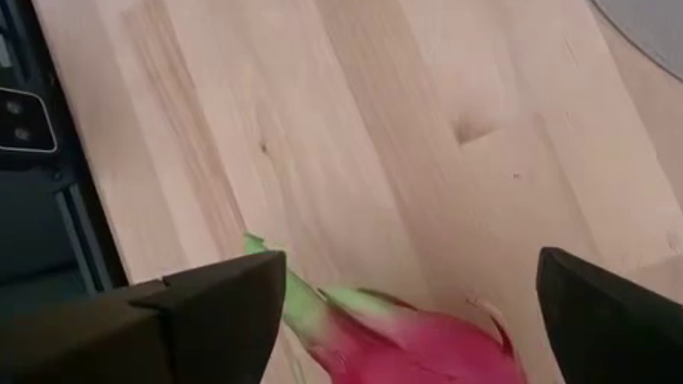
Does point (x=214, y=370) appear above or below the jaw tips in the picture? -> Below.
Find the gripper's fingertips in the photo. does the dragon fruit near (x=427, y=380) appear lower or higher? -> Lower.
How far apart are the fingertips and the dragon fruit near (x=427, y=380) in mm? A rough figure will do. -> 114 mm.
